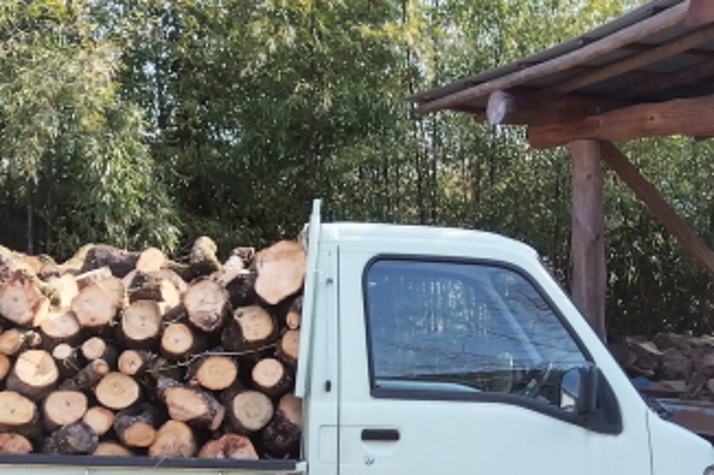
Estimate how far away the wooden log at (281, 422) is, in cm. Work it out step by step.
Edge pixels: (285, 393), (277, 457)
True span ~ 24.7 cm
Span in the image = sqrt((285 - 277)**2 + (457 - 393)**2) = 64 px
Focal length ~ 1310 px
Depth = focal length * true span / span in the image = 1310 * 24.7 / 64 = 505.6 cm
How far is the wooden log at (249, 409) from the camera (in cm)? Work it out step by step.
Edge pixels: (226, 411), (273, 411)
True span ~ 18.0 cm
Span in the image = 273 - 226 = 47 px
Depth = focal length * true span / span in the image = 1310 * 18.0 / 47 = 501.7 cm
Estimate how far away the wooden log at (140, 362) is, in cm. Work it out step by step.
Edge pixels: (116, 361), (163, 363)
True span ~ 17.8 cm
Span in the image = sqrt((163 - 116)**2 + (363 - 361)**2) = 47 px
Depth = focal length * true span / span in the image = 1310 * 17.8 / 47 = 496.1 cm
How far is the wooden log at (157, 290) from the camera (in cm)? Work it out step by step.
Edge pixels: (128, 288), (186, 287)
True span ~ 22.9 cm
Span in the image = sqrt((186 - 128)**2 + (288 - 287)**2) = 58 px
Depth = focal length * true span / span in the image = 1310 * 22.9 / 58 = 517.2 cm
